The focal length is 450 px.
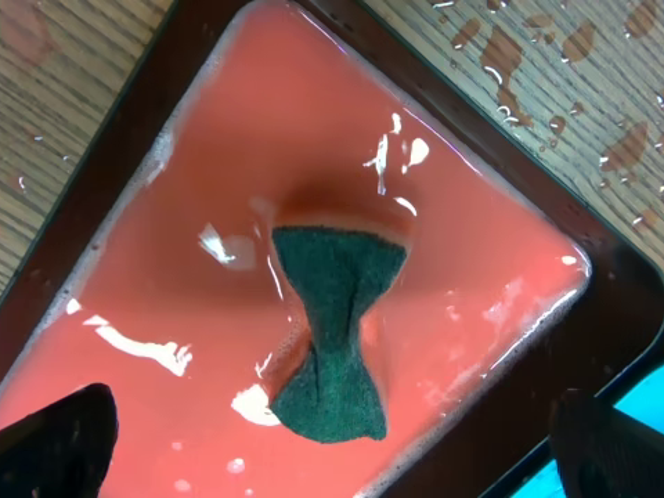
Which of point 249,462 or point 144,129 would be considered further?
point 249,462

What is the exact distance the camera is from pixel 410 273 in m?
0.187

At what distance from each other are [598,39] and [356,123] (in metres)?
0.094

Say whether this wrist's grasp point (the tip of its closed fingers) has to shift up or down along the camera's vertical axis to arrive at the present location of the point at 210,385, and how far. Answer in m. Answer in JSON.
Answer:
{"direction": "down", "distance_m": 0.028}

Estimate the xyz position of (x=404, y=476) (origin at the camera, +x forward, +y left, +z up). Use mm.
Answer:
(216, -35, -110)

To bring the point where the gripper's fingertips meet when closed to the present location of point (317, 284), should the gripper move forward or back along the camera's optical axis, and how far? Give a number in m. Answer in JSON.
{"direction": "forward", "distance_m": 0.064}

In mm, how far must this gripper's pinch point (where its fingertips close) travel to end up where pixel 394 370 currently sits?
112

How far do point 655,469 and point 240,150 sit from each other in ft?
0.493

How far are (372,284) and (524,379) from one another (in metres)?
0.087

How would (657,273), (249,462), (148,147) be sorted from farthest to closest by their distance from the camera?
(249,462) > (148,147) > (657,273)

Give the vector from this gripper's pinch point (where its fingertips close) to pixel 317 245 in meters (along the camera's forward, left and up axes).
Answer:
(0.061, 0.005, 0.035)

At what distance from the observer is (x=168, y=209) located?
17.6 centimetres

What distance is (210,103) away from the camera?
16.4 cm

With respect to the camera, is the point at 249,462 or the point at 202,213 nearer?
the point at 202,213

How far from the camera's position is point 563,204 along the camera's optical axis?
0.169m

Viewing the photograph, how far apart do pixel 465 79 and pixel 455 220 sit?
5.4cm

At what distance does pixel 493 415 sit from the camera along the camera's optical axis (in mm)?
194

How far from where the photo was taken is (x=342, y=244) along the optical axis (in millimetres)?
155

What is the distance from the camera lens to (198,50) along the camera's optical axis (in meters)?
0.151

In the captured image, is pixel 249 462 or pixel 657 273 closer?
pixel 657 273

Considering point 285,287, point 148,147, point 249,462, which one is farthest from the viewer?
point 249,462

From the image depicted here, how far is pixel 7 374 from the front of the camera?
0.196 metres

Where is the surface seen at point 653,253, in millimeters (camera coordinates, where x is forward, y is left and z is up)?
(190, -138, -2)

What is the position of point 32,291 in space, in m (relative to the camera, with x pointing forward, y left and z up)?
(0.163, 0.109, -0.015)

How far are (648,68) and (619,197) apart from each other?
0.049 meters

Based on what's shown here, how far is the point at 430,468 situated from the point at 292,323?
95mm

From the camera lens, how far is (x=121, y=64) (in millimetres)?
166
